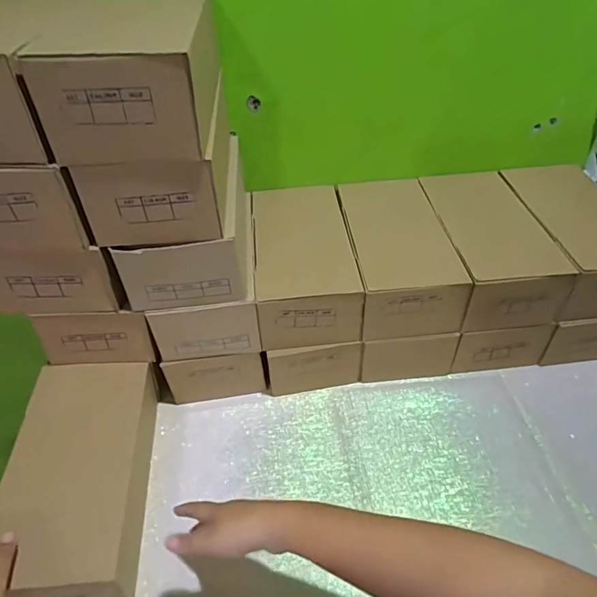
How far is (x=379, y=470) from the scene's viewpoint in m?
0.619

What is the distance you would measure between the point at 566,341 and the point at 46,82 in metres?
0.728

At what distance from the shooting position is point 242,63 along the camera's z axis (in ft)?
2.112

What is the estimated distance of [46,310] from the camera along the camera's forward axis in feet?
1.832

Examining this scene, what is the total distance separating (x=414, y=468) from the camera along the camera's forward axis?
621 millimetres

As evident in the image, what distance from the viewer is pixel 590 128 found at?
2.481ft

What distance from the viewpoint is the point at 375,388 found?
0.718 metres

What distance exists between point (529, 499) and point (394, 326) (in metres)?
0.277

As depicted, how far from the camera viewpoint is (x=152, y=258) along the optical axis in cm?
51.9

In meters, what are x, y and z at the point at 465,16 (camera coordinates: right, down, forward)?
(0.229, -0.387, 0.628)

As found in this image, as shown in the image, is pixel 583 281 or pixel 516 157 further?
pixel 516 157

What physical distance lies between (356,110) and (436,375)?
1.428 feet

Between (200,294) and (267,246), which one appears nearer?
(200,294)

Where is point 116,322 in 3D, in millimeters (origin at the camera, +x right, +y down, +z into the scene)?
(-234, 30, 588)

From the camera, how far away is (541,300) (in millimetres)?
631

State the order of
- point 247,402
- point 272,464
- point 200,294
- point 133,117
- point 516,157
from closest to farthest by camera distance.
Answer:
1. point 133,117
2. point 200,294
3. point 272,464
4. point 247,402
5. point 516,157

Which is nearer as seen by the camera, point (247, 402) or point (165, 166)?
point (165, 166)

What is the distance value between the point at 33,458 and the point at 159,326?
0.207 meters

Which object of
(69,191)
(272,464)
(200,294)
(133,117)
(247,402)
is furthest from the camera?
(247,402)

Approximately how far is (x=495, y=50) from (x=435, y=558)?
2.170ft

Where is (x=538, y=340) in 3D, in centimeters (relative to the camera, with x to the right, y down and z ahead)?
(36.1, 6.3, 68.6)

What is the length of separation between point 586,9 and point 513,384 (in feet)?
1.777

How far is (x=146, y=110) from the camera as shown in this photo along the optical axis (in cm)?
40.6
